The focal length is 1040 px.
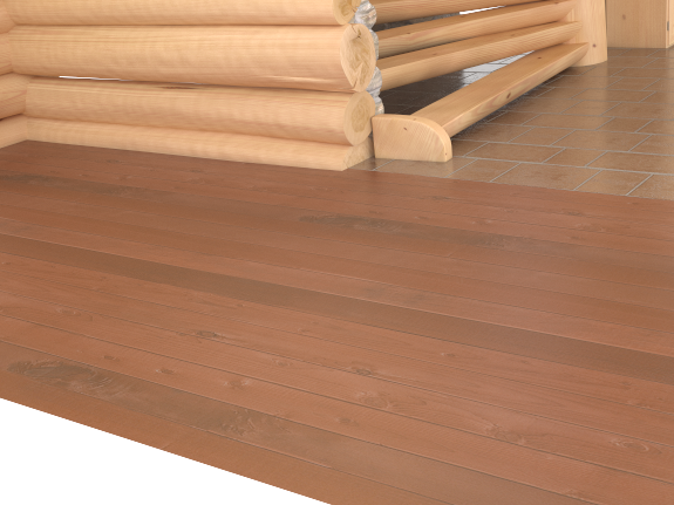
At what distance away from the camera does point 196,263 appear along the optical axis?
519 centimetres

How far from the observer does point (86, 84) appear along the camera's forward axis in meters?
7.85

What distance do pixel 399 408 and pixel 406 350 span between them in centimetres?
45

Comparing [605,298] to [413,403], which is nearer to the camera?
[413,403]

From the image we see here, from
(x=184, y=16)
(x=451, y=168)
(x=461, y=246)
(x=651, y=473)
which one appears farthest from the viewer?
(x=184, y=16)

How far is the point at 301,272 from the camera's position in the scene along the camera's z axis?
16.2ft

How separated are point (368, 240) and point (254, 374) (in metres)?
1.47

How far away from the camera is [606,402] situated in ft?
11.5

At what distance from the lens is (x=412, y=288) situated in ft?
15.1

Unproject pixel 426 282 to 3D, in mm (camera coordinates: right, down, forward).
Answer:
(399, 137, 4645)

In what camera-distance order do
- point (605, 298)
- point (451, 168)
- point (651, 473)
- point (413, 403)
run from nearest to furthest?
point (651, 473) → point (413, 403) → point (605, 298) → point (451, 168)

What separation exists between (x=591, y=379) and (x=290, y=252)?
197 cm

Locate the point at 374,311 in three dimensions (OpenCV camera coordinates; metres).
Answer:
(0.16, 0.25, 4.41)

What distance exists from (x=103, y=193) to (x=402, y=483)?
3923 millimetres

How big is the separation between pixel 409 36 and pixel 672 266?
3807 millimetres

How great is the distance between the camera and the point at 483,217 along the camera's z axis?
5.41m

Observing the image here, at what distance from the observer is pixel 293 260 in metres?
5.09

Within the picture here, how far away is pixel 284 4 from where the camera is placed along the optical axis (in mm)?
6383

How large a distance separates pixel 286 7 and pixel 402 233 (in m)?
1.89

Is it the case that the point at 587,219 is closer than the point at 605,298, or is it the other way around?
the point at 605,298

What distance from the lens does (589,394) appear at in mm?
3554

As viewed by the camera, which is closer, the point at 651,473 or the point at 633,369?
the point at 651,473

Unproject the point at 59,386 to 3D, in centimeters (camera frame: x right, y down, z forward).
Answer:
(-107, 52, 404)
